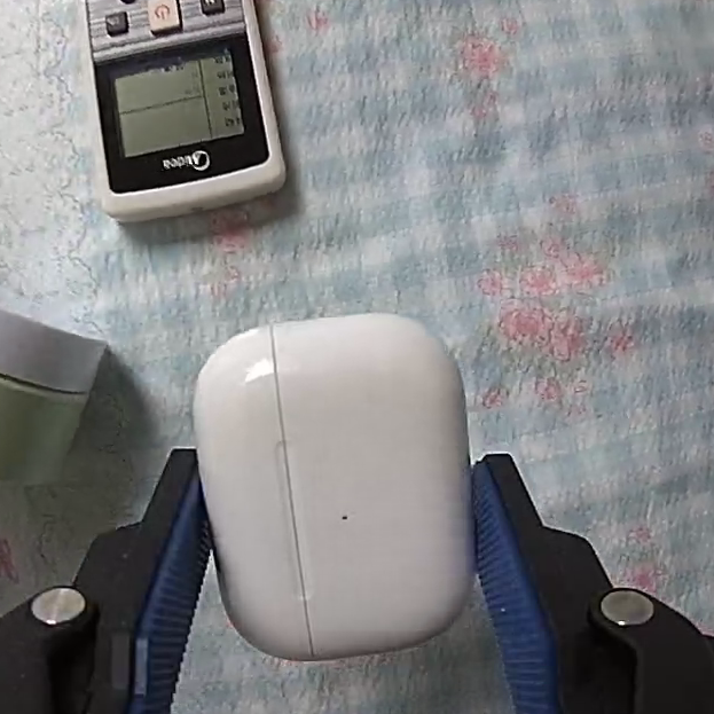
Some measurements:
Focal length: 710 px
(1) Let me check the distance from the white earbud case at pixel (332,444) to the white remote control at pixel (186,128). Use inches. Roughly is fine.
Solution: about 5 inches
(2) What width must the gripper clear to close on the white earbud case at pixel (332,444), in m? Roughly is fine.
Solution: about 0.04 meters
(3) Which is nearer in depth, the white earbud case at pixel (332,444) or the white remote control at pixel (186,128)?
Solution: the white earbud case
